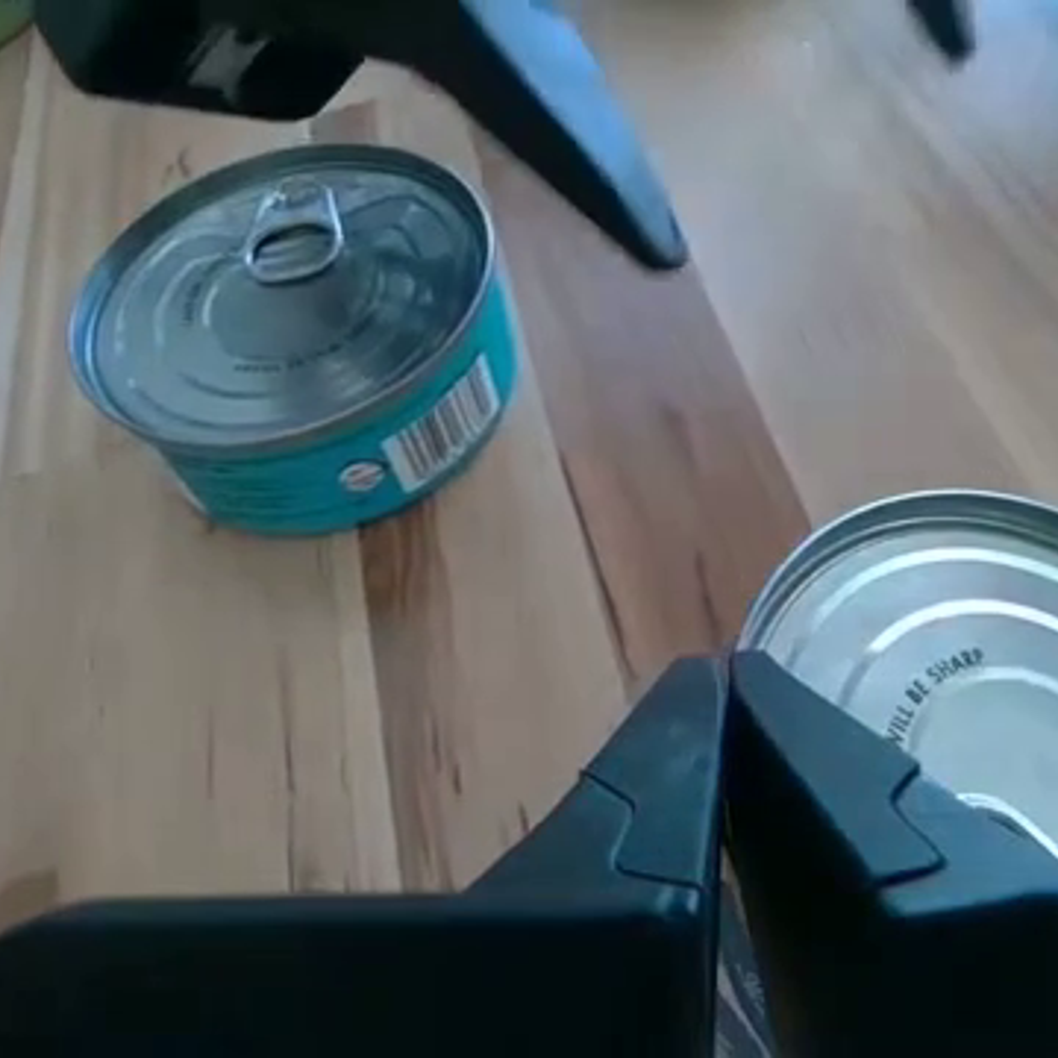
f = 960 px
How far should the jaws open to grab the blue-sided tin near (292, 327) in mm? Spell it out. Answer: eighty millimetres
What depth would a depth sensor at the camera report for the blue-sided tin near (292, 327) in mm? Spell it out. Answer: one hundred eighty-five millimetres
